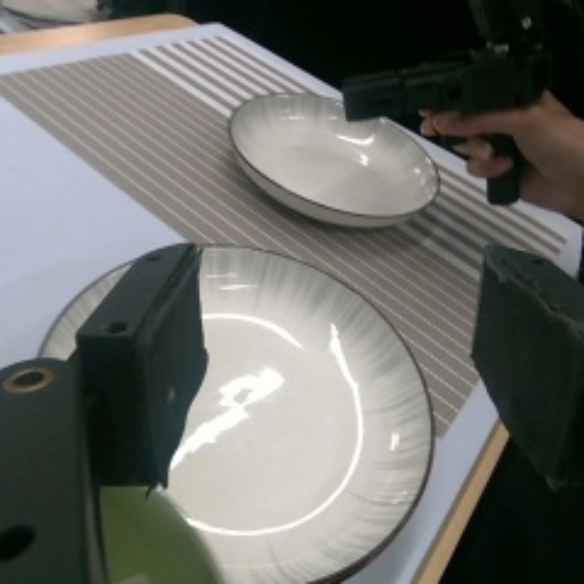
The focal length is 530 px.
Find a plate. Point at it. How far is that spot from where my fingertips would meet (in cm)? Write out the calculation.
Where the fingertips would meet: pixel (329, 268), depth ≈ 10.8 cm
Plate: pixel (346, 171), depth ≈ 46.9 cm
Forward = object depth − fingertip depth = 46.9 − 10.8 = 36.1 cm
Right of the fingertips ≈ 3.2 cm
Down from the fingertips ≈ -10.2 cm
Total distance = √(forward² + right² + down²) = √(36.1² + 3.2² + (-10.2)²) = 37.6 cm
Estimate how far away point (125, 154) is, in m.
0.41
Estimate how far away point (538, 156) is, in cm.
36.4
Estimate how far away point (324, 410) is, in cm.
27.6
